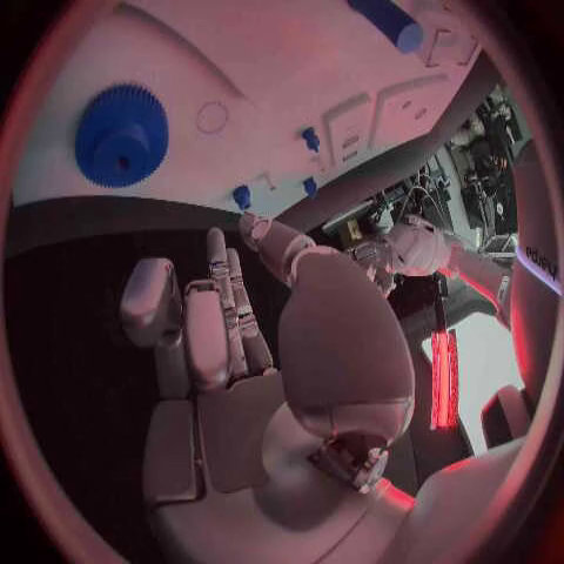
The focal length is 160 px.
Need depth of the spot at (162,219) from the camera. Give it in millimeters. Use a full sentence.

From the lens, the spot at (162,219) is about 166 mm away.

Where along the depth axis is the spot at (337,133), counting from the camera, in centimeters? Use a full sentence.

Relative to the camera, the spot at (337,133) sits at a depth of 14.3 cm.

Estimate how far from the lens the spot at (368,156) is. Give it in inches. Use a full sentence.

The depth of the spot at (368,156) is 9.0 in.

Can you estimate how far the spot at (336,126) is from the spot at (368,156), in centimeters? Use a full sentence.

The straight-line distance between the spot at (368,156) and the spot at (336,126) is 15.0 cm.

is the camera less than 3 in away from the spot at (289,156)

Nope.

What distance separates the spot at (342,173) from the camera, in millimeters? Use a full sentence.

From where the picture was taken, the spot at (342,173) is about 265 mm away.

